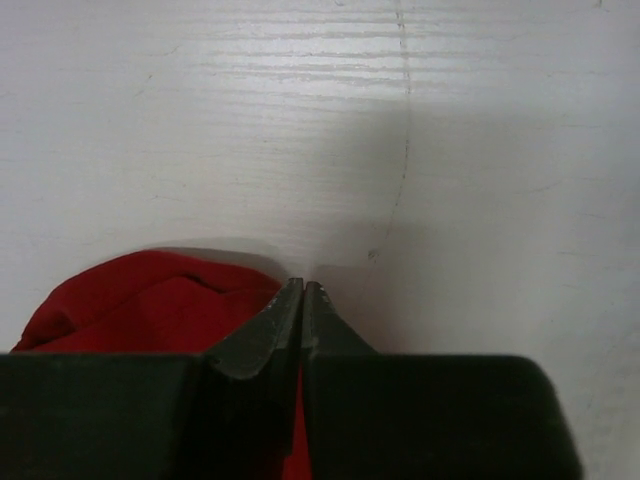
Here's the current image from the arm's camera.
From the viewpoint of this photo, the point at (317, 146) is 15.3 centimeters away.
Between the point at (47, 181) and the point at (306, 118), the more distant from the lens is the point at (47, 181).
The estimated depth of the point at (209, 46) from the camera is 14.7 centimeters.
